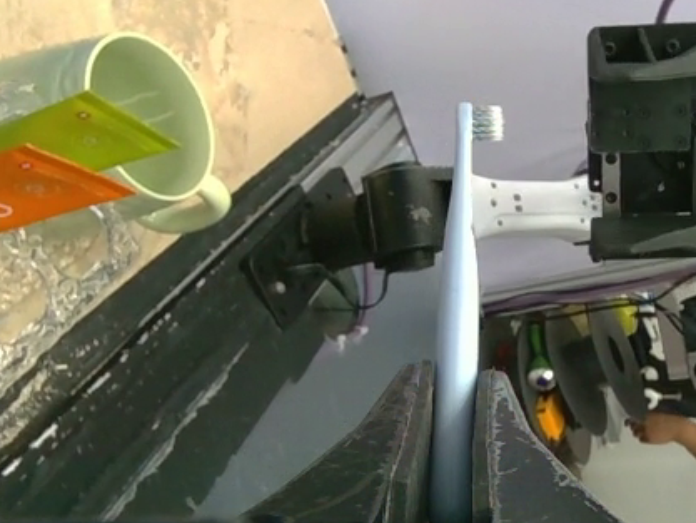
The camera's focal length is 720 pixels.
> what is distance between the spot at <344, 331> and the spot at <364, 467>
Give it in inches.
Roughly 23.8 inches
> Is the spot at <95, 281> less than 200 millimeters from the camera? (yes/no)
No
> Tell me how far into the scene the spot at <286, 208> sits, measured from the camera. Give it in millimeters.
Roughly 657 millimeters
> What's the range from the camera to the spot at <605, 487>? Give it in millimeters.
Roughly 2980 millimeters
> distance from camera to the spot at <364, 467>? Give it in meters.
Roughly 0.090 meters
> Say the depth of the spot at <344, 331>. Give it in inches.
Roughly 27.3 inches
